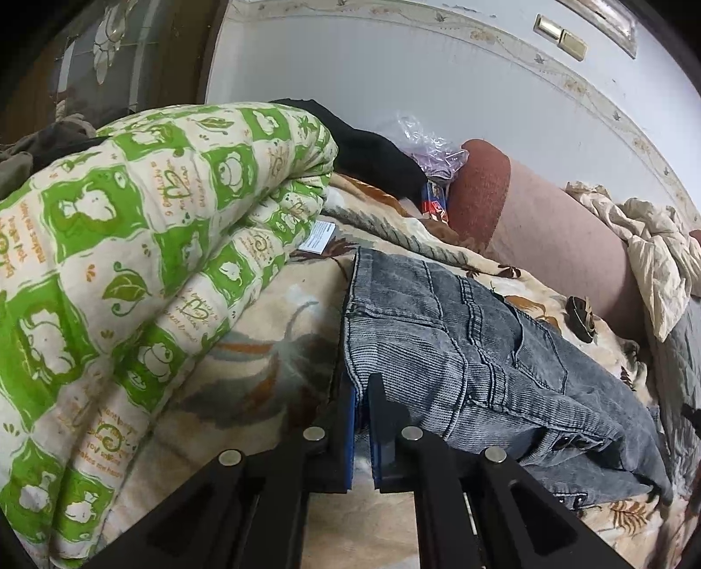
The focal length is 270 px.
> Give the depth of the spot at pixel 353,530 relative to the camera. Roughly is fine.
It's 4 inches away.
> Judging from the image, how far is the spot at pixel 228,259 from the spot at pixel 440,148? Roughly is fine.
Estimated: 20 inches.
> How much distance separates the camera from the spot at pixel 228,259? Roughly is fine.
It's 7 inches away.
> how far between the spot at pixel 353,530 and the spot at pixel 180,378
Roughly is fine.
Roughly 5 inches.
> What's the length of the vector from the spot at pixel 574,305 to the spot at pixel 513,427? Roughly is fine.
Around 16 inches.
